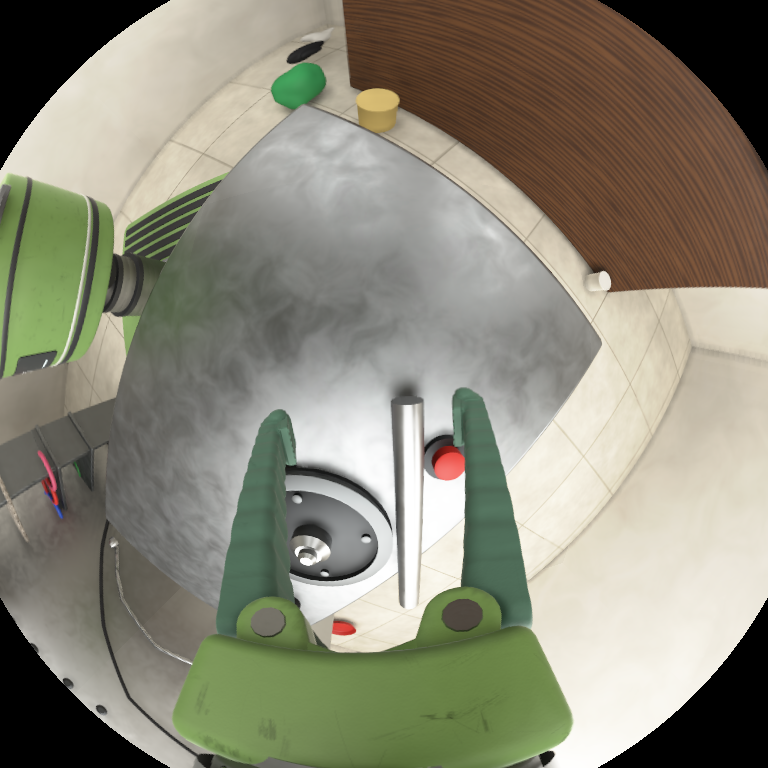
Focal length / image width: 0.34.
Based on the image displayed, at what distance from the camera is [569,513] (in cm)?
141.1

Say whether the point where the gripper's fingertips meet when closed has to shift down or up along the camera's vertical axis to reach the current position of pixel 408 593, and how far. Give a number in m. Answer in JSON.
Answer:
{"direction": "down", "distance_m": 0.376}

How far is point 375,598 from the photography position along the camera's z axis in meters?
1.497

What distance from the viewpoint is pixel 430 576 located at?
1456 millimetres

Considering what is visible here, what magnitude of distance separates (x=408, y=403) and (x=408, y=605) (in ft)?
1.453

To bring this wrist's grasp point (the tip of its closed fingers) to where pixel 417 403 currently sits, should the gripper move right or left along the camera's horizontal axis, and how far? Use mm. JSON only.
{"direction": "right", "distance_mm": 52}

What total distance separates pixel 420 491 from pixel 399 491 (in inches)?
1.19

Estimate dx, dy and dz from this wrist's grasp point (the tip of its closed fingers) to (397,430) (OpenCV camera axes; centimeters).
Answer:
(2.8, 2.7, 10.5)

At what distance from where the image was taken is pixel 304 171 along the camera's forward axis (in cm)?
29.3

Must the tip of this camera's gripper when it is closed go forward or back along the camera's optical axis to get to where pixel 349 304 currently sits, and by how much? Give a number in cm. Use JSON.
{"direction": "forward", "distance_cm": 10.7}

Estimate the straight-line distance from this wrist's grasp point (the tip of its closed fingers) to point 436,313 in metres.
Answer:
0.189

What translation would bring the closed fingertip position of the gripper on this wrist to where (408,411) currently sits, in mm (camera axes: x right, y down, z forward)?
(41, 2, 93)

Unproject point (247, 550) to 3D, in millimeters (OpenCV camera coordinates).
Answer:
(-46, 56, 69)

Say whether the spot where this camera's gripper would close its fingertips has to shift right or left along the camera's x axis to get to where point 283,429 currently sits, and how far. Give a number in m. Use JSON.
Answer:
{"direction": "left", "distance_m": 0.065}

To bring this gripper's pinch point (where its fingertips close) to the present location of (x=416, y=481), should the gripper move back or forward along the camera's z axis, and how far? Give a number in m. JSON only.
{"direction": "forward", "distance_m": 0.116}

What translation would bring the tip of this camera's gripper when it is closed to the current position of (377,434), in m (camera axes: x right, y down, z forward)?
(0.001, 0.040, 0.144)

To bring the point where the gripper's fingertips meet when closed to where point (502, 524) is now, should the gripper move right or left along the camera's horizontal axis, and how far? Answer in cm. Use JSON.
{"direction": "right", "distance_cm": 4.9}

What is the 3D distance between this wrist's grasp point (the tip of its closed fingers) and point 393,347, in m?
0.147

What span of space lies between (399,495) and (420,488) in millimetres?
32

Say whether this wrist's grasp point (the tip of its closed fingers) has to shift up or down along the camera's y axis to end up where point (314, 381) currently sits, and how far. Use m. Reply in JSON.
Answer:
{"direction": "up", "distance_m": 0.036}
